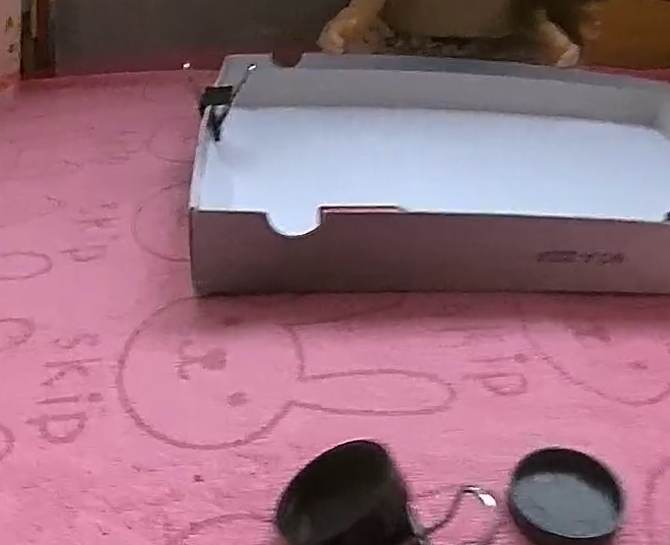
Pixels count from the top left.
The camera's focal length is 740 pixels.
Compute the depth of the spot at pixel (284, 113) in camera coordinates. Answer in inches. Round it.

~18 inches

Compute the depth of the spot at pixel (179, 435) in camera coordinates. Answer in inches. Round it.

~8 inches

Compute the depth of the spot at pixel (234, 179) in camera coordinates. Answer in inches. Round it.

~14 inches

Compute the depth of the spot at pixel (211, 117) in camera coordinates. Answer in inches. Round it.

~14 inches

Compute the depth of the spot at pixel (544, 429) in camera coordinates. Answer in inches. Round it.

~9 inches

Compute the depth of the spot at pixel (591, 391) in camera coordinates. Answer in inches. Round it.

~9 inches

